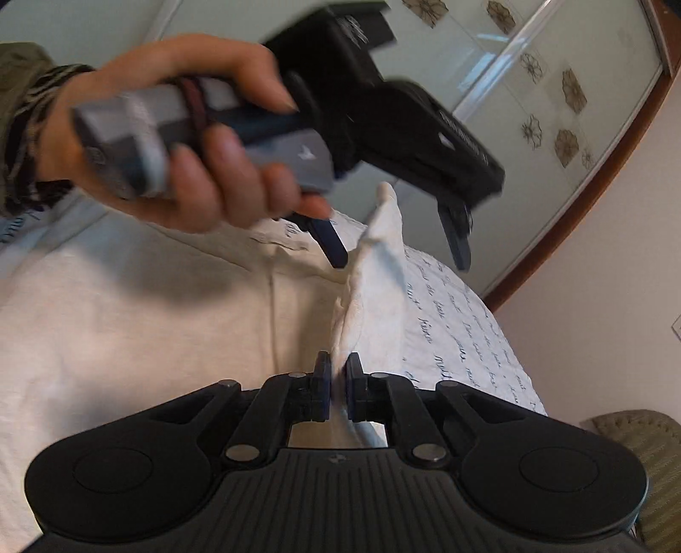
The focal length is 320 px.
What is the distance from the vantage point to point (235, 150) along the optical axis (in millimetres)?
120

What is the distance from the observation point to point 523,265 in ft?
4.54

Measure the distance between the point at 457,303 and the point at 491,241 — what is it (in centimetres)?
83.8

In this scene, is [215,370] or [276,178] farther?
[215,370]

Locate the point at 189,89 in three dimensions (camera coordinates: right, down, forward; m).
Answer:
(-0.064, -0.085, 0.107)

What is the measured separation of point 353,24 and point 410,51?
69.9 centimetres

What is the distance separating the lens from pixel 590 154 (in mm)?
1009

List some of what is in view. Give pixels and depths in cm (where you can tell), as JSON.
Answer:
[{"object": "raised ridge", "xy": [379, 263]}, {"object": "cream towel", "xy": [127, 319], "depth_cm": 18.5}]

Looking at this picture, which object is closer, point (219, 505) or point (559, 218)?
point (219, 505)

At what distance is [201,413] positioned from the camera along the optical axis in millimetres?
67

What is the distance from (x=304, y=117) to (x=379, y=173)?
0.78 m

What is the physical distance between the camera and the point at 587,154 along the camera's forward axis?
39.59 inches

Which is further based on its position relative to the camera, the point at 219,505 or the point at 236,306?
the point at 236,306

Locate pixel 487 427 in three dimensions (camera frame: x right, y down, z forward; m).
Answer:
(0.034, 0.032, 0.061)

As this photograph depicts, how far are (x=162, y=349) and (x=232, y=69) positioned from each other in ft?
0.58

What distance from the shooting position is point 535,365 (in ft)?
4.04

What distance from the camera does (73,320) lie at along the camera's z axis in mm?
152

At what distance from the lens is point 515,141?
35.90 inches
